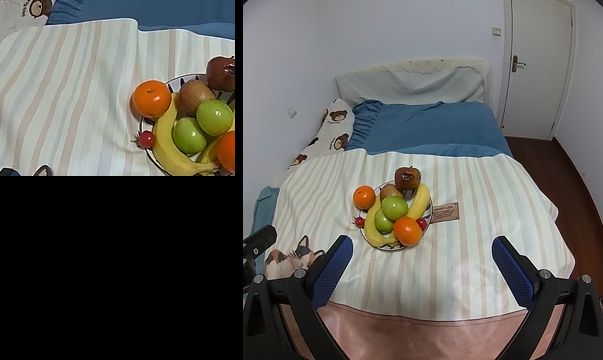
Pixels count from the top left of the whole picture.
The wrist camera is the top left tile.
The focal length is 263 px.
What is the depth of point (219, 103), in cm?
37.0
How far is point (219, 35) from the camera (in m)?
0.534
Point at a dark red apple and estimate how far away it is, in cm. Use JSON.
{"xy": [226, 73], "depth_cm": 38.0}
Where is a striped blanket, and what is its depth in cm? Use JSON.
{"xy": [61, 102], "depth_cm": 44.1}
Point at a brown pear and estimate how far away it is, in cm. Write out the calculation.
Pixel: (193, 94)
Opposite edges: (178, 110), (206, 85)
Size in the image = sqrt((206 - 178)^2 + (110 - 85)^2) = 38 px
Real size ≈ 6.2 cm
Depth = focal length * real size / size in the image = 263 * 6.2 / 38 = 42.9 cm
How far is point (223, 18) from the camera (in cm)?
106.6
